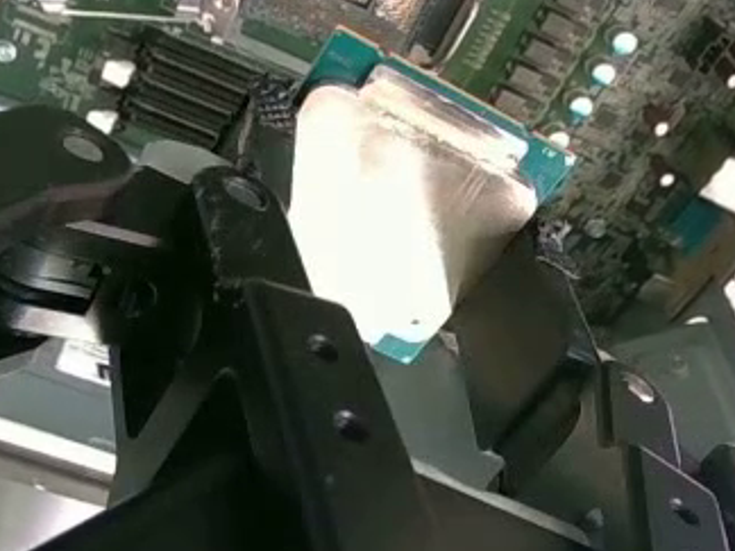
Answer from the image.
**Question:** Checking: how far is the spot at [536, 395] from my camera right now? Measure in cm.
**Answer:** 12

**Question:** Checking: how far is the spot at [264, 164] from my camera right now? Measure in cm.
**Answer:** 13

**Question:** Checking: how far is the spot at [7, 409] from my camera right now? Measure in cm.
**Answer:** 21

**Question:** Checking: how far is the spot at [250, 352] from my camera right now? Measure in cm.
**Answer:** 8

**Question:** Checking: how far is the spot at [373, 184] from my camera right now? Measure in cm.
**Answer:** 14

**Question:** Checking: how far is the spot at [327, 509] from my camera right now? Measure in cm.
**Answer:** 7

